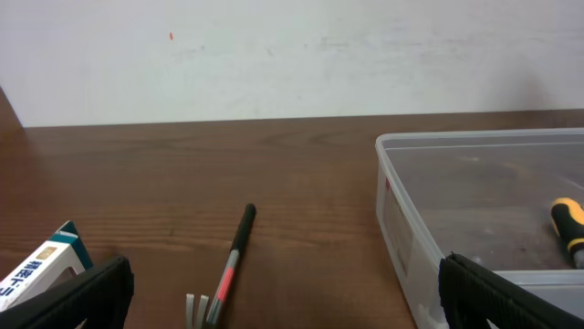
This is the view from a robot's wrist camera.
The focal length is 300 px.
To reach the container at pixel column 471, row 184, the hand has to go right.
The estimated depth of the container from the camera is 13.7 inches.
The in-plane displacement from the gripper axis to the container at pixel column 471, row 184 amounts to 8.3 inches to the right and 4.0 inches down.
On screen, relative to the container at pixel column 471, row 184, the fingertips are lower.
